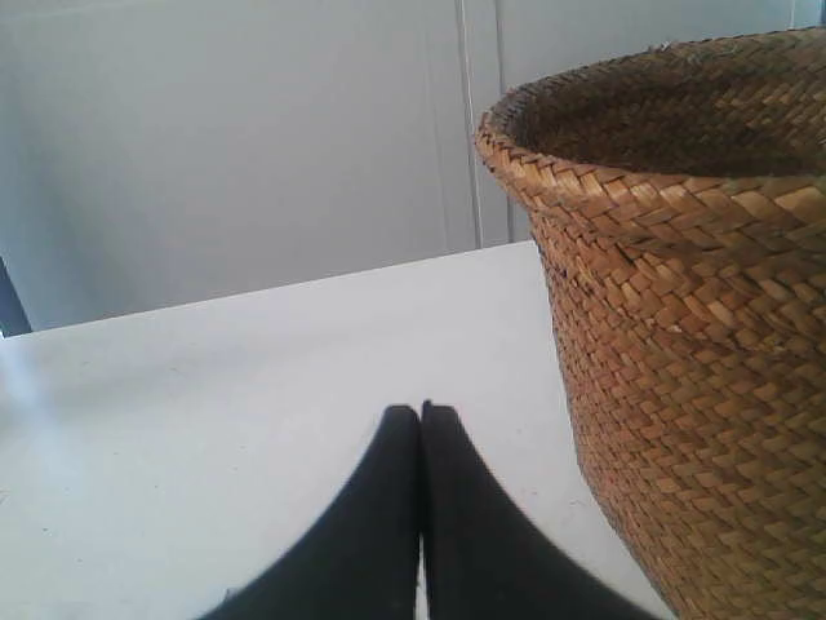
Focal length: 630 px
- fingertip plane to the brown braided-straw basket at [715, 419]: 75 mm.
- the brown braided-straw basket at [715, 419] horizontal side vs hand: Right.
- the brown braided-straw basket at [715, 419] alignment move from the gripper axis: 95 mm to the right, then 41 mm down.
